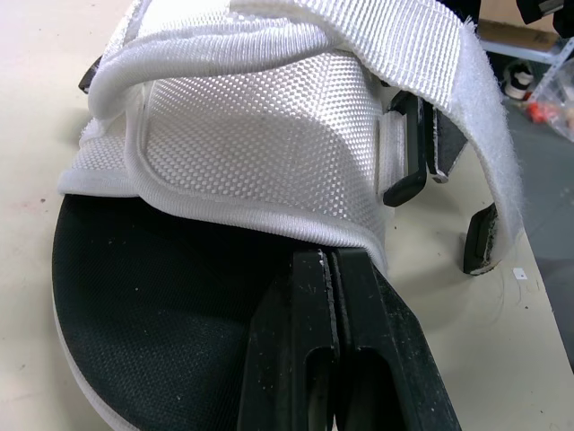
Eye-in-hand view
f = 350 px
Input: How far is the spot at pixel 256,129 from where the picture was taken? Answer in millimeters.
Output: The spot at pixel 256,129 sits about 88 mm away.
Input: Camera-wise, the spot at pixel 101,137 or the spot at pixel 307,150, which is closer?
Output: The spot at pixel 307,150 is closer.
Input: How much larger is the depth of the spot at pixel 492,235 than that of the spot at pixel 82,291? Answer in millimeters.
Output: Roughly 25 mm.
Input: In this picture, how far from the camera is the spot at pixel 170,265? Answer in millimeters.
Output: It's 98 mm away.
